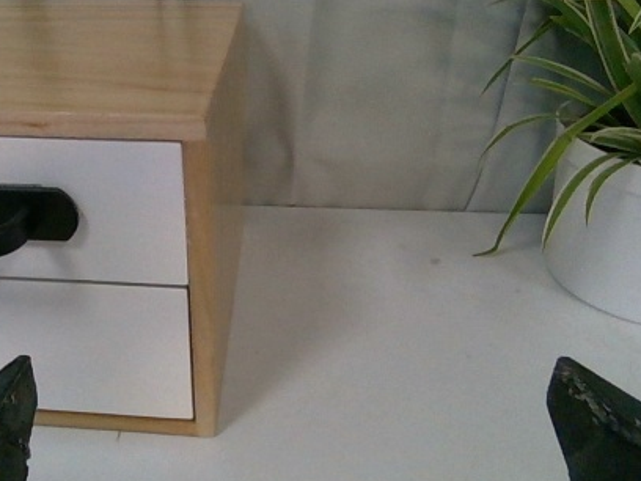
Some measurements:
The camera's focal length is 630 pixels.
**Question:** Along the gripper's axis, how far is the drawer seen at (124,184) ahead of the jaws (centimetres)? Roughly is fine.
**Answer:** 19 cm

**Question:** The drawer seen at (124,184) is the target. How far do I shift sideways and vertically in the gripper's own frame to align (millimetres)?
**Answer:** Left: 57 mm and down: 58 mm

